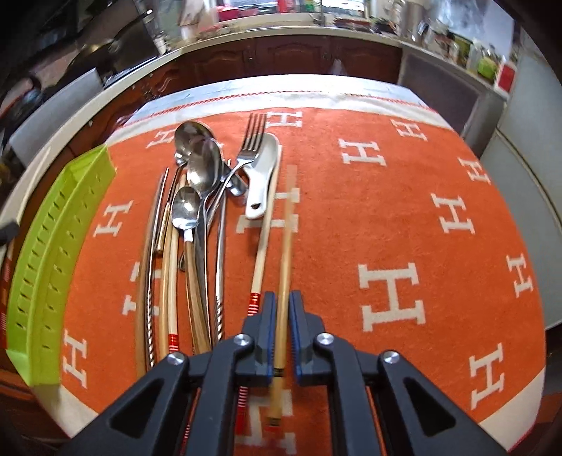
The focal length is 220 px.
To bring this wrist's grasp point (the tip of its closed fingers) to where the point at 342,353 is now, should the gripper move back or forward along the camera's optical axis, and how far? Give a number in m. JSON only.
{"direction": "back", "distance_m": 0.060}

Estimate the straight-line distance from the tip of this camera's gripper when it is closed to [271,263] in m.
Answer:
0.03

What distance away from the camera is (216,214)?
0.549ft

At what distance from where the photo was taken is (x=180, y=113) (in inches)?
11.58

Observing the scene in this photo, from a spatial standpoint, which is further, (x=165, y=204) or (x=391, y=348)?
(x=165, y=204)

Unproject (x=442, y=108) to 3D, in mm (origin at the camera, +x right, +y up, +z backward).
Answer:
(619, 513, -528)

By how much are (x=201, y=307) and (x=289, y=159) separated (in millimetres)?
154

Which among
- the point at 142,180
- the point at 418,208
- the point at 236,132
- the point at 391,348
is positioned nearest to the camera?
the point at 391,348

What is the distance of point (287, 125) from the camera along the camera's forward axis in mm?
234

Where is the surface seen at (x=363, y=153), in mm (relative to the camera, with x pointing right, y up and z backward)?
(86, 92, -200)

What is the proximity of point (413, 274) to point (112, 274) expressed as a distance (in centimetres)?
24.5

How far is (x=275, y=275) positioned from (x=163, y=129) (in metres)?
0.30

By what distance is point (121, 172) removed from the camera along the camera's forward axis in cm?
22.3

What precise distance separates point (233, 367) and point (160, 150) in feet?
0.91

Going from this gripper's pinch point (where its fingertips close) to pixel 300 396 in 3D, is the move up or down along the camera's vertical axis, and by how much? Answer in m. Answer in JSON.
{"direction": "down", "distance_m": 0.052}

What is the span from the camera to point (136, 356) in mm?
110

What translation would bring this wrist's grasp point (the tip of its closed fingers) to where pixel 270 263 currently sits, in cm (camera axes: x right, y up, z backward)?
(-0.8, 2.2, -1.5)

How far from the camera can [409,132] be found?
227 mm

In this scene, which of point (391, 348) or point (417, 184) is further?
point (417, 184)

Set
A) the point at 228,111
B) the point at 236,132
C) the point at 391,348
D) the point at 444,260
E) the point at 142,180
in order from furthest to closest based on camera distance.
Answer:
the point at 228,111 > the point at 236,132 > the point at 142,180 > the point at 444,260 > the point at 391,348

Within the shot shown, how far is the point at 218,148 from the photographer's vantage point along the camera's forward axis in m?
0.18

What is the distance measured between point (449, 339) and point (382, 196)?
12.8 centimetres

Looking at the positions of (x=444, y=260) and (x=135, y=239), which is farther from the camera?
(x=135, y=239)

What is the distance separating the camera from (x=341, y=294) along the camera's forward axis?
13.0cm

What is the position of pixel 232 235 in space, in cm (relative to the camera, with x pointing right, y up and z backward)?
(-3.6, 0.5, -15.7)

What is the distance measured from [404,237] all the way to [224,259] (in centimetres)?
13.6

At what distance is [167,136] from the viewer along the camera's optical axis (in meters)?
0.25
